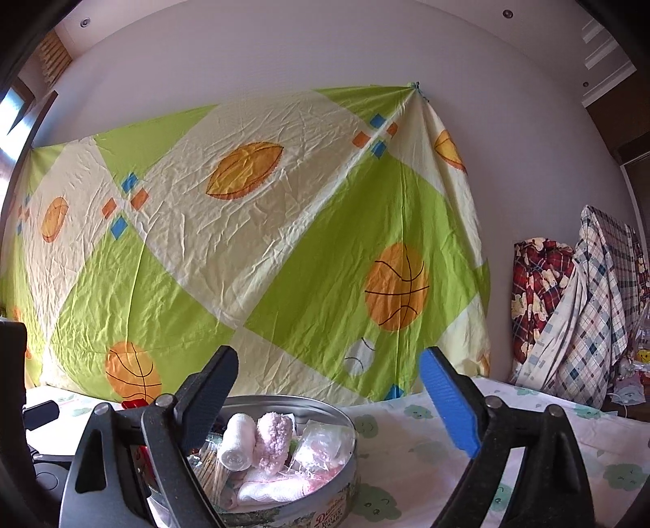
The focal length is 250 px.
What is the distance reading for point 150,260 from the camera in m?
0.38

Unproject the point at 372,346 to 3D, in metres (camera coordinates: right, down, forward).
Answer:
(0.083, 0.125, 0.448)

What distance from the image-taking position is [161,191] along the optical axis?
15.44 inches

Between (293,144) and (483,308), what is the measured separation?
20.19 inches

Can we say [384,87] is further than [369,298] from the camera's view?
Yes

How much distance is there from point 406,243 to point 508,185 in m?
0.43

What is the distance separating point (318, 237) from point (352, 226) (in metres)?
0.07

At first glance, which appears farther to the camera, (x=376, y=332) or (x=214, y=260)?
(x=376, y=332)

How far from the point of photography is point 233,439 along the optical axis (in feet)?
0.63

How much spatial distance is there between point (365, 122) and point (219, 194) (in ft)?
1.17

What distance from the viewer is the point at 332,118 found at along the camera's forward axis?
47.0 cm

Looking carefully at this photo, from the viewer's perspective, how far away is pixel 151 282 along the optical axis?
375 millimetres

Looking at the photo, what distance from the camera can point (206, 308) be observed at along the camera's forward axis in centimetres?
39.7

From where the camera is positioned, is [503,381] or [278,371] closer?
[278,371]

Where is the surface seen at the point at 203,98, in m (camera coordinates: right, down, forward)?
(-0.300, -0.438, 0.428)

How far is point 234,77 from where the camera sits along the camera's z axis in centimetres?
44.4

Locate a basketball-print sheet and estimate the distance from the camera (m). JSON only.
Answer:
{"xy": [252, 260], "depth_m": 0.419}

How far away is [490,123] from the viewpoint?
56.8 cm
